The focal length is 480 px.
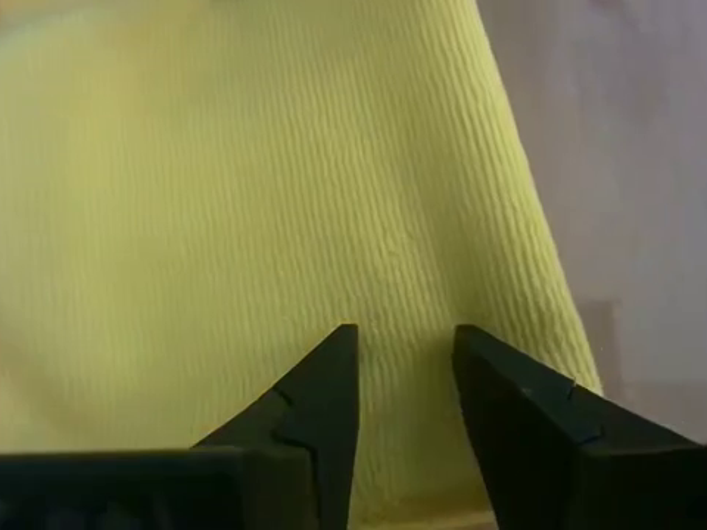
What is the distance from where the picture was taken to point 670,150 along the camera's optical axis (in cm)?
11.9

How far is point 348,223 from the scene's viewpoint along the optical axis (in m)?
0.12

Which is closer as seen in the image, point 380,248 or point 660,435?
point 660,435

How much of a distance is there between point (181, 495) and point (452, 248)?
0.278 feet

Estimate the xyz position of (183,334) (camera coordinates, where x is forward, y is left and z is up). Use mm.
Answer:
(122, 42, -18)

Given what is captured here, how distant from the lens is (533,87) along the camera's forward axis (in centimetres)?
12.9

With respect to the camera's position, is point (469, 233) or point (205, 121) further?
point (205, 121)

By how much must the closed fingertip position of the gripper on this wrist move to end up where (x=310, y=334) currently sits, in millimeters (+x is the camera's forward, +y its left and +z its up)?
(7, 25, 2)

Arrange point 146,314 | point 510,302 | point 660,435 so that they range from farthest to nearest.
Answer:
point 146,314
point 510,302
point 660,435

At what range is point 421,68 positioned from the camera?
116 millimetres

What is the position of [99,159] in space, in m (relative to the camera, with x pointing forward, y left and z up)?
(0.135, 0.070, 0.029)

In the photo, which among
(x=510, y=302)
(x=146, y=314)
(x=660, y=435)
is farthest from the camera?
(x=146, y=314)

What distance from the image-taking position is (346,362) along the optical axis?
8.4 centimetres

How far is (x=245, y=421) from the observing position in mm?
63

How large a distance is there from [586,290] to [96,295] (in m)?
0.12

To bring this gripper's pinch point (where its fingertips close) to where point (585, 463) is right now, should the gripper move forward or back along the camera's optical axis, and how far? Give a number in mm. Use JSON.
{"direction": "back", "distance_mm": 53}

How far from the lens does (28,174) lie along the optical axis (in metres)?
0.14

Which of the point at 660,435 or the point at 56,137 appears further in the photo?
the point at 56,137

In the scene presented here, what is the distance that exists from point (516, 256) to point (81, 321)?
109mm

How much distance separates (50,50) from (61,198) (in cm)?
4.5

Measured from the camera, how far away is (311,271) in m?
0.12

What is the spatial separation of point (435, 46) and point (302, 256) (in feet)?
0.20

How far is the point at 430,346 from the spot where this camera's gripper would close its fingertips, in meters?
0.003

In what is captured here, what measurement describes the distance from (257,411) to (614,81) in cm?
12.4

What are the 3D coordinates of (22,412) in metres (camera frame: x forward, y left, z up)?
(0.127, 0.086, -0.039)

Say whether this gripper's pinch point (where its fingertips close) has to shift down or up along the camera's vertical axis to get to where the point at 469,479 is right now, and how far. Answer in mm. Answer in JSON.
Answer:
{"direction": "down", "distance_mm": 29}

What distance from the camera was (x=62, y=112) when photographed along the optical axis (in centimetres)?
13.8
